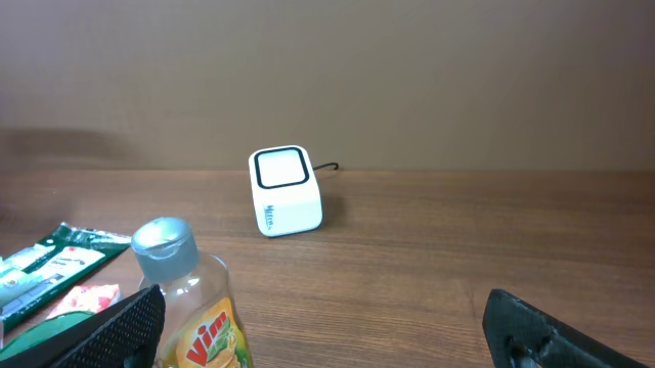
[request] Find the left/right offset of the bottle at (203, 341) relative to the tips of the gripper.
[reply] 2.8 in left
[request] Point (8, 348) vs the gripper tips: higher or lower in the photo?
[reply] lower
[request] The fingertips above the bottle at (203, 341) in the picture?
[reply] yes
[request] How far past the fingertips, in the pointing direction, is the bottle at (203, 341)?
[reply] 2.5 in
